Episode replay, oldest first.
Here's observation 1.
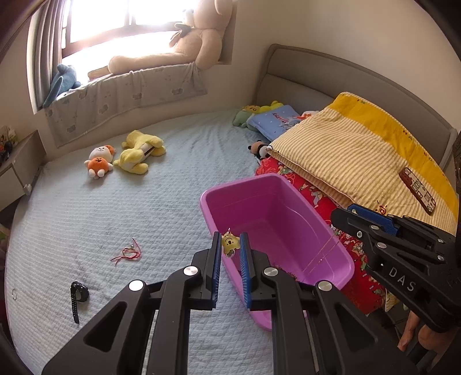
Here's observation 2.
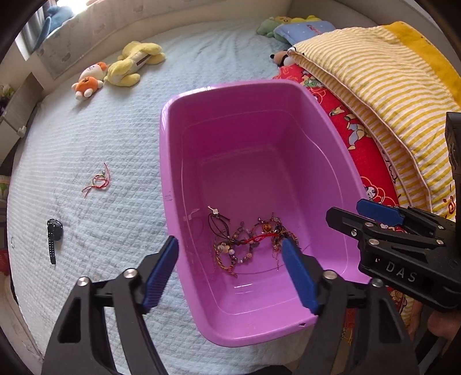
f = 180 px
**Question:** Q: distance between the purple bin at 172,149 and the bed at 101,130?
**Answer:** Just about 422 millimeters.

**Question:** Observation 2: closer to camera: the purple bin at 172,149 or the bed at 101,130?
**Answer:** The purple bin is in front.

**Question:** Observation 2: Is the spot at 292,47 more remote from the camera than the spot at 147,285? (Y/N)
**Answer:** Y

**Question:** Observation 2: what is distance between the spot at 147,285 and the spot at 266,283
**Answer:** About 315 millimeters apart.

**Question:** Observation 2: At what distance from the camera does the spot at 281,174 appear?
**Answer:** 406 millimeters, roughly.

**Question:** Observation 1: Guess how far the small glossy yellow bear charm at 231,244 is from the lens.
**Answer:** 128 millimeters.

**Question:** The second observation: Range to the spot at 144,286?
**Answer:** The spot at 144,286 sits about 70 millimeters away.

